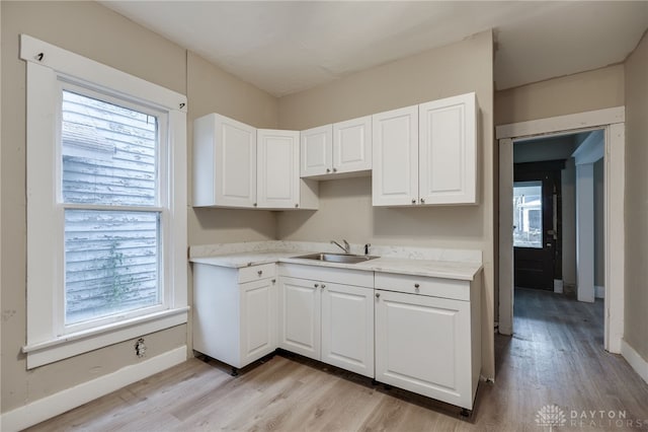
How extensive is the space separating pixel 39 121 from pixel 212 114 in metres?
1.13

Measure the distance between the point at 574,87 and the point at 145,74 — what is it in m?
3.91

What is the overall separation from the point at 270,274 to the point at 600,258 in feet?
16.6

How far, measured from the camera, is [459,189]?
213cm

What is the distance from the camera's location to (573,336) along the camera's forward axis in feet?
10.1

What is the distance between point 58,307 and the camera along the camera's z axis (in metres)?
1.87

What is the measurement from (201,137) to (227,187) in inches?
19.1

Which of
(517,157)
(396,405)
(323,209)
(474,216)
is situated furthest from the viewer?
(517,157)

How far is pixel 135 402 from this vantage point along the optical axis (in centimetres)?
196

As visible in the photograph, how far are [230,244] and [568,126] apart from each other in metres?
3.54

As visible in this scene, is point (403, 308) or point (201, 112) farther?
point (201, 112)

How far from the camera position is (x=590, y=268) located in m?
4.33

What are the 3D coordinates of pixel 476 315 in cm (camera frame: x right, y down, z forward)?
(105, 69, 204)

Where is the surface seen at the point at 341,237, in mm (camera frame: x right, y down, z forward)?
(183, 225, 3049)

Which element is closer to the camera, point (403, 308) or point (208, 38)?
point (403, 308)

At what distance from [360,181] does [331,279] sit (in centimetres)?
109

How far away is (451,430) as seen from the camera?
1695mm

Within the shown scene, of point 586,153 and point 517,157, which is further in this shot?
point 517,157

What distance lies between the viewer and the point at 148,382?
2.20 m

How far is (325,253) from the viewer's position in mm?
3096

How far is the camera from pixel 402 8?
6.86ft

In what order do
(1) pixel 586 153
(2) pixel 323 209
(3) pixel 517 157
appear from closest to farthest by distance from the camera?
(2) pixel 323 209 < (1) pixel 586 153 < (3) pixel 517 157

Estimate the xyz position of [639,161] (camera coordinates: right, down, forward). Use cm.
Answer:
(257, -44, 241)
